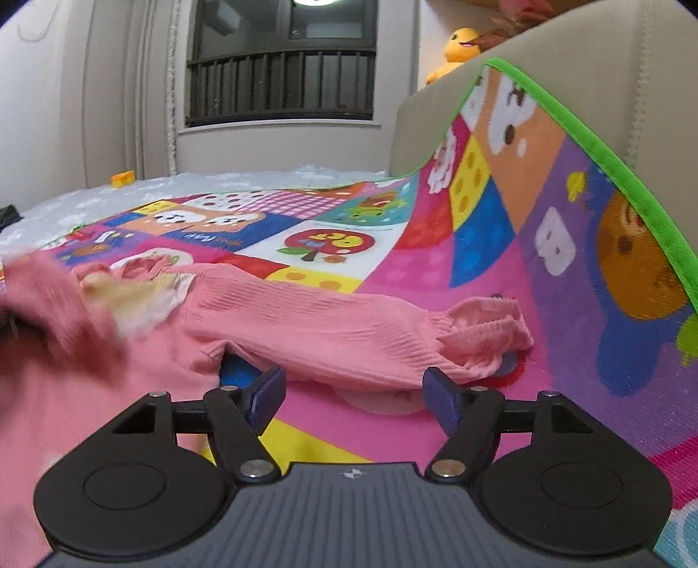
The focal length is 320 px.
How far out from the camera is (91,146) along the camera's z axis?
1500 mm

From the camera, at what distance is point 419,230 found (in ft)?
1.50

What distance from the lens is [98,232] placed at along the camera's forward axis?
535mm

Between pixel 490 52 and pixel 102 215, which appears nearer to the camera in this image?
pixel 490 52

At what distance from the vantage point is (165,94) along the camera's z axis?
5.571 ft

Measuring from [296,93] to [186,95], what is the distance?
0.84 metres

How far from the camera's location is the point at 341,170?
209.1cm

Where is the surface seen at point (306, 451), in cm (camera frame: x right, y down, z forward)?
(-2.7, 8.9, 17.0)

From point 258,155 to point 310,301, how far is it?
2184 millimetres

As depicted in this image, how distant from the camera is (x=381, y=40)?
5.377ft

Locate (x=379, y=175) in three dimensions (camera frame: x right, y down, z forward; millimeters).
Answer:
(97, -436, 1120)

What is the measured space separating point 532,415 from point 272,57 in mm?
2501

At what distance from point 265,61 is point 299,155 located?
786 millimetres

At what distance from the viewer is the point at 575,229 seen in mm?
166

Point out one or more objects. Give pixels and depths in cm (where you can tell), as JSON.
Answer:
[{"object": "play mat", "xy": [502, 271], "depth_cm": 25.6}, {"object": "sleeve", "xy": [314, 332]}]

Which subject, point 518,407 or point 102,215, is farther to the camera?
point 102,215

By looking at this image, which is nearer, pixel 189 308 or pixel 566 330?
pixel 566 330

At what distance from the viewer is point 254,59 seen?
1.79 m
